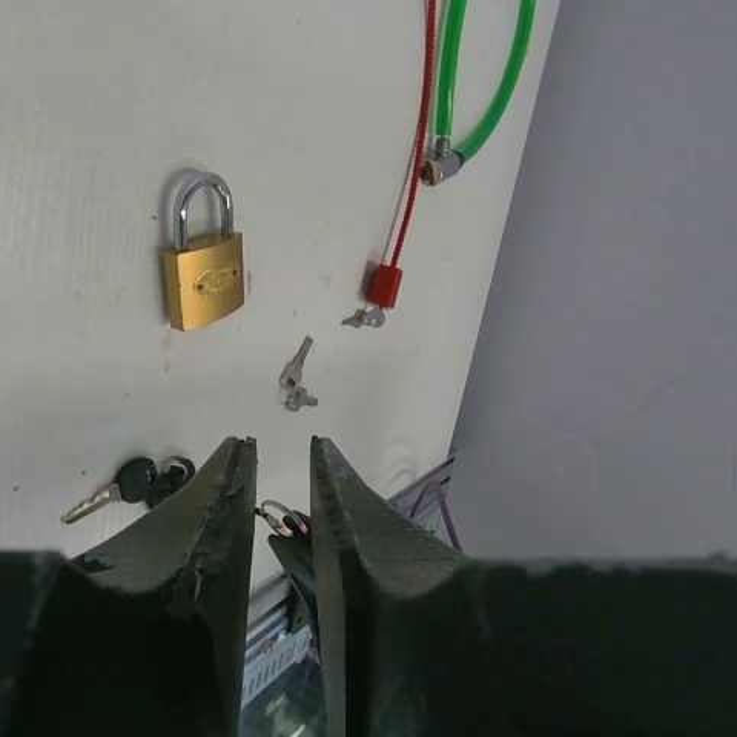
**Question:** To get the brass padlock centred in the shot as soon as possible, should the camera turn right or left?
**Answer:** Left

**Question:** If you convert top-origin pixel y to y-up coordinates using y' = height - y, which has the smaller y', the small silver key at pixel [108, 495] or the brass padlock?
**Answer:** The small silver key

**Question:** Viewed upside down, would the brass padlock look lower in the photo than the small silver key at pixel [108, 495]?
**Answer:** Yes

